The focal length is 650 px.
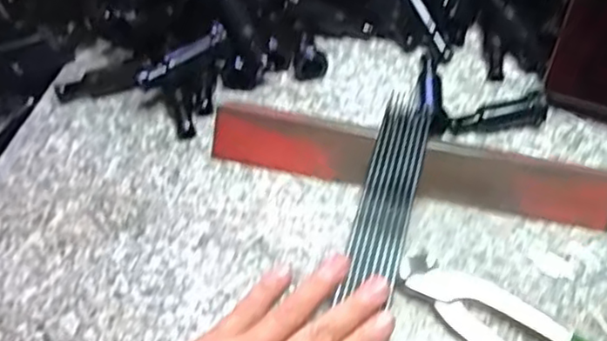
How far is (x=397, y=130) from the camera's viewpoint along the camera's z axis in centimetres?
41.3

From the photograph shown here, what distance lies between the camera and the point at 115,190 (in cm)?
43.5

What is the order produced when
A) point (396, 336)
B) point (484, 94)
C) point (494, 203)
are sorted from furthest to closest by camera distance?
point (484, 94)
point (494, 203)
point (396, 336)

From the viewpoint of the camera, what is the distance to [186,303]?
1.274 ft

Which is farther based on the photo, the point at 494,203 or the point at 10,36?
the point at 10,36

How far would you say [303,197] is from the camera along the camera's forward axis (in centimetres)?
42.3

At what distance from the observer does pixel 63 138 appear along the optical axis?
0.461 meters

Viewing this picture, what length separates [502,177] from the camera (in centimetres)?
39.6

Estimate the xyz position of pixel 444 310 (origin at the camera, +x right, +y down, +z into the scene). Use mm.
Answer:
(83, 82, 367)

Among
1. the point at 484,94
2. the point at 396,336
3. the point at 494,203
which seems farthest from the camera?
the point at 484,94

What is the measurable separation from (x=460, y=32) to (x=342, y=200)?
0.166 m

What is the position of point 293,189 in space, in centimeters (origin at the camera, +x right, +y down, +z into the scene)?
(-0.4, 1.3, 42.7)

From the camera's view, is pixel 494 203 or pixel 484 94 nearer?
pixel 494 203

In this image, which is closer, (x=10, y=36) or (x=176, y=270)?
(x=176, y=270)

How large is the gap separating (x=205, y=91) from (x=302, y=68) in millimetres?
69

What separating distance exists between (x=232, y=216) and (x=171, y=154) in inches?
2.57

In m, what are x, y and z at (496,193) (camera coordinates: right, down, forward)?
(0.124, 0.015, 0.401)

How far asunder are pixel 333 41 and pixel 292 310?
0.225 meters

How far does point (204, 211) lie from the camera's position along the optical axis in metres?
0.422

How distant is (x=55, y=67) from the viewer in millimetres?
488

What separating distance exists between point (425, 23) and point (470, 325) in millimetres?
229

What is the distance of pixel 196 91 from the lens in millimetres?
461

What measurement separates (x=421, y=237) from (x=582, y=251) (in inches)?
4.01
